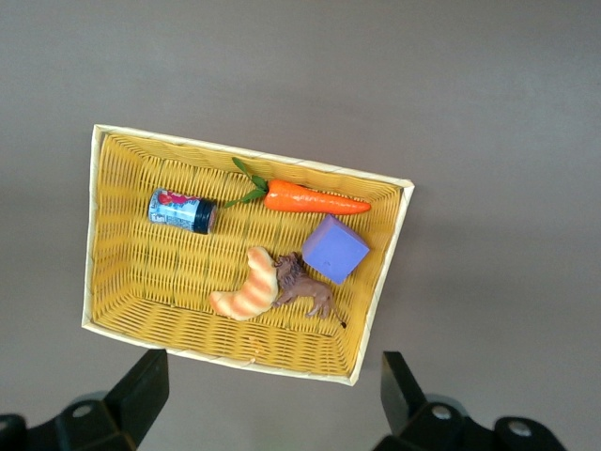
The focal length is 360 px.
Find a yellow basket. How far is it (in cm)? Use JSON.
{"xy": [117, 282], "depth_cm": 53.0}
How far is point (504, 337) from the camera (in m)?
0.556
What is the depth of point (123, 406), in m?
0.113
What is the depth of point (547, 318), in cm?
54.8
